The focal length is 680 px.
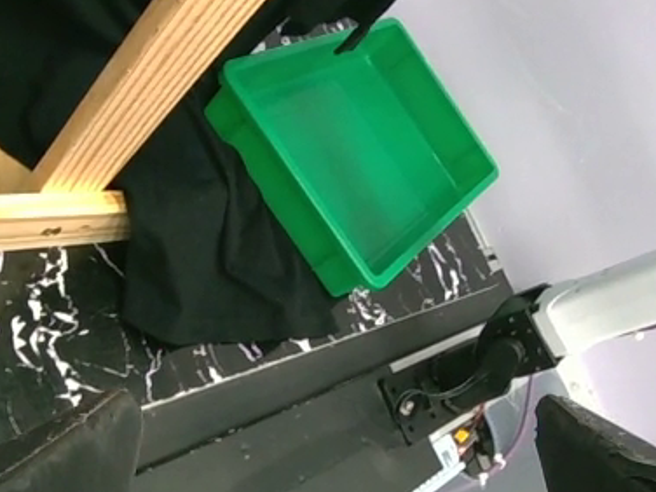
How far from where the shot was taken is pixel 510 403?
2.588 feet

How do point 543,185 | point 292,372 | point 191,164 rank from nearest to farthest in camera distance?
point 191,164
point 292,372
point 543,185

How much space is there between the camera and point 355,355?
659mm

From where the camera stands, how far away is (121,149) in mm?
435

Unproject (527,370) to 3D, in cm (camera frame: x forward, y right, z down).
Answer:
(61.8, 18.5, 11.6)

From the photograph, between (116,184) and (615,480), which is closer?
(615,480)

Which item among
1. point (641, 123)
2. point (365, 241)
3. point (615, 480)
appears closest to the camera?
point (615, 480)

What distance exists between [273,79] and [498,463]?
474 mm

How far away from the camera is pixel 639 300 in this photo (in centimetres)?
54.7

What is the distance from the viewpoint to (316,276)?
651 mm

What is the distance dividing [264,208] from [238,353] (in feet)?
0.472

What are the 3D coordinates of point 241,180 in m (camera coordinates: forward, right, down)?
(0.612, -0.076, -0.057)

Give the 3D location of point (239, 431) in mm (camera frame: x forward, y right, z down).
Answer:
(526, -69, 146)

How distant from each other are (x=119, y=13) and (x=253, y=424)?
1.057ft

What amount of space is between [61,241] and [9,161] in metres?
0.068

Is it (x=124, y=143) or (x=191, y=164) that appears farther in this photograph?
(x=191, y=164)

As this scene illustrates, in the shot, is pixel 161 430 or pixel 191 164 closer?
pixel 161 430

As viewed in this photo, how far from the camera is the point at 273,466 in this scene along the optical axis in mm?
531

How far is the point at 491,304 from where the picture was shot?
2.879ft

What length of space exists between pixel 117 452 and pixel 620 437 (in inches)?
3.58

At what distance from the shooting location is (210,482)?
488 mm

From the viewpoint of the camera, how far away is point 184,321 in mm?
516

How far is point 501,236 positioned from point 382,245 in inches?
11.95
